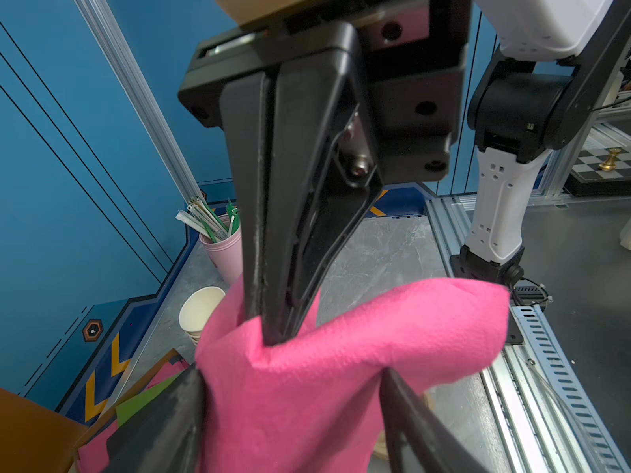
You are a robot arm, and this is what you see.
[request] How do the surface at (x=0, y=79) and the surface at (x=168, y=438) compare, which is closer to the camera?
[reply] I'd say the surface at (x=168, y=438).
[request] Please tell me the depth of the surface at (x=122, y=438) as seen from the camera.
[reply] 44.2 cm.
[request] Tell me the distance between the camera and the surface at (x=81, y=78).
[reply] The surface at (x=81, y=78) sits about 53.4 cm away.
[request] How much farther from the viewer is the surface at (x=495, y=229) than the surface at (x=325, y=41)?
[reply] 33.7 cm more distance.
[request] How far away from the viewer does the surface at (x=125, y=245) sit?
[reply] Its depth is about 62.5 cm.
